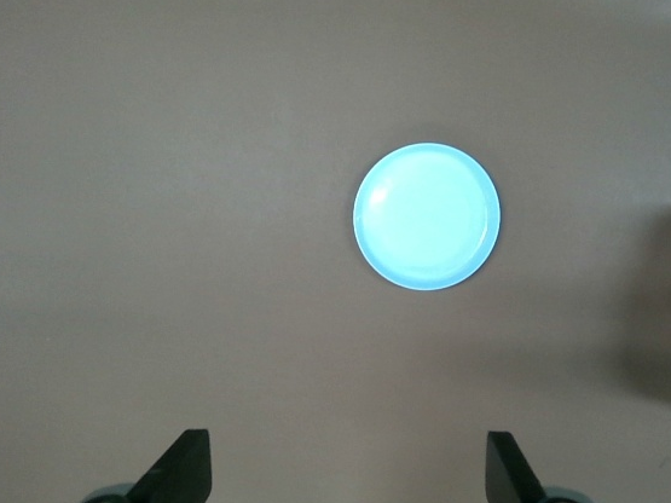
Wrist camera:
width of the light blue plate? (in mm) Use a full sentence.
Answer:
The real-world width of the light blue plate is close to 186 mm.
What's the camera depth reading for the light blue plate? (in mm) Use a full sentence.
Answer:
The picture puts the light blue plate at a depth of 608 mm.
